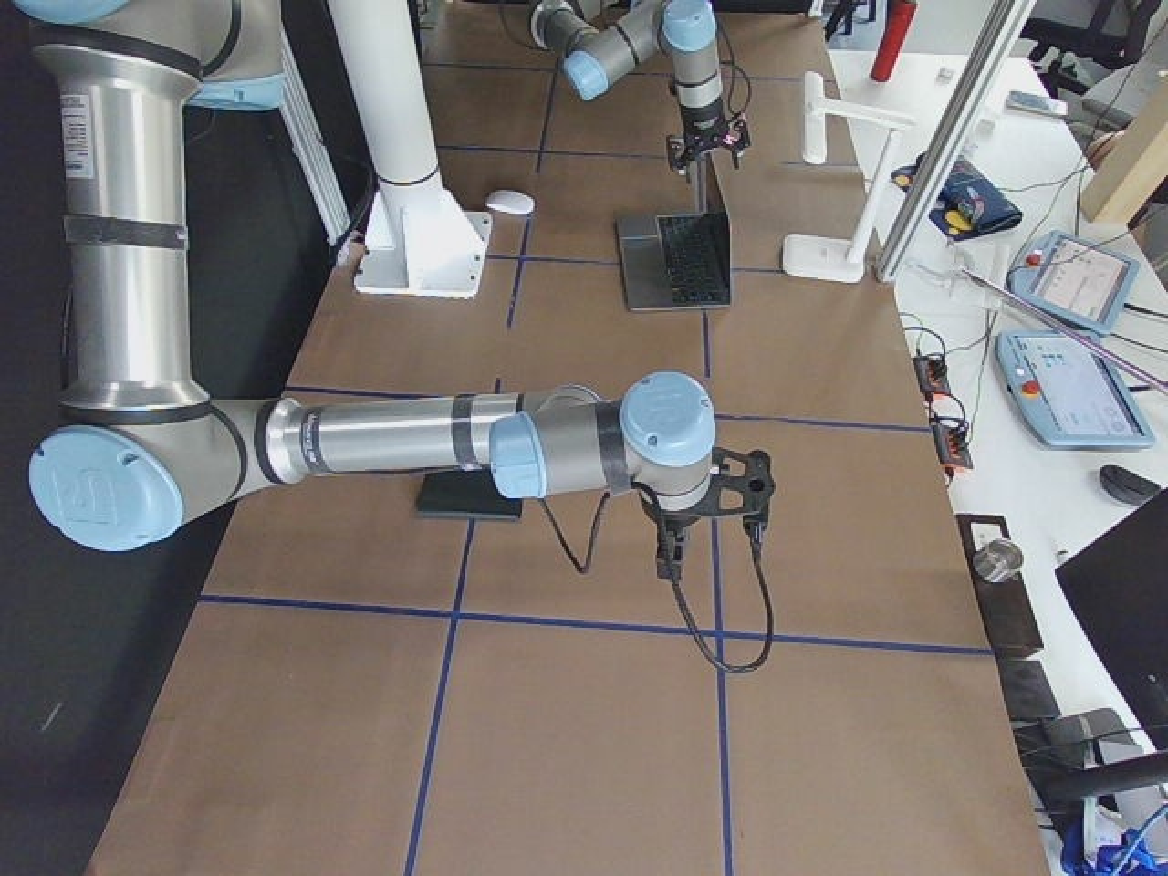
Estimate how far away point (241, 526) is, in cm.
111.1
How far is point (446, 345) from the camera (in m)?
1.340
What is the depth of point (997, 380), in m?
1.417
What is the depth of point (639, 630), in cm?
101.3
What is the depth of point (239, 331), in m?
1.275
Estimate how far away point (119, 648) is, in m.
1.011
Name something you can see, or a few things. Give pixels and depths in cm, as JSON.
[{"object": "grey laptop", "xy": [670, 261], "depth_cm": 146.7}, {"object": "blue space pattern pouch", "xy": [968, 201], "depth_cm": 172.4}, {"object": "metal cup", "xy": [1001, 559], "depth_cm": 108.6}, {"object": "white computer mouse", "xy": [510, 201], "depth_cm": 156.5}, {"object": "black monitor", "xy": [1114, 590], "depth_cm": 91.0}, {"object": "aluminium frame post", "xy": [1004, 30], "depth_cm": 101.7}]
